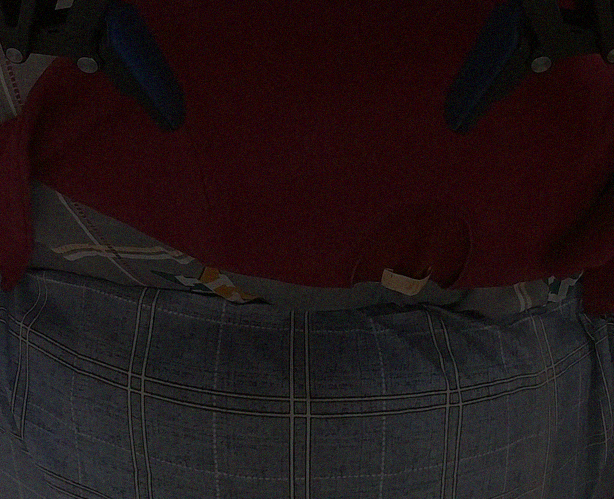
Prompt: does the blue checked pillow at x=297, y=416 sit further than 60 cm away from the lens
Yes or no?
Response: No

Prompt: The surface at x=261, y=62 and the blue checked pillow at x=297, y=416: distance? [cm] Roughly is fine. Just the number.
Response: 27

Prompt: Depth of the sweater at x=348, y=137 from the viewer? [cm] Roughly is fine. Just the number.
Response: 14

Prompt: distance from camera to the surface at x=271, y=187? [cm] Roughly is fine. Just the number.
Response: 17

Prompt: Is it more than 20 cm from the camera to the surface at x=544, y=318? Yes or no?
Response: Yes

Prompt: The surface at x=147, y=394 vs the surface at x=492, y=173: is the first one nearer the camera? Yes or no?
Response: No

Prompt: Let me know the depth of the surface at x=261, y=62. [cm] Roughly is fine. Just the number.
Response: 11

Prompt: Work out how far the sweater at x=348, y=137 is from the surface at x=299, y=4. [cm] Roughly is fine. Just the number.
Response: 7

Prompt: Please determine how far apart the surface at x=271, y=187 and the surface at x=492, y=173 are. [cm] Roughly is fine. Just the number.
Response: 13

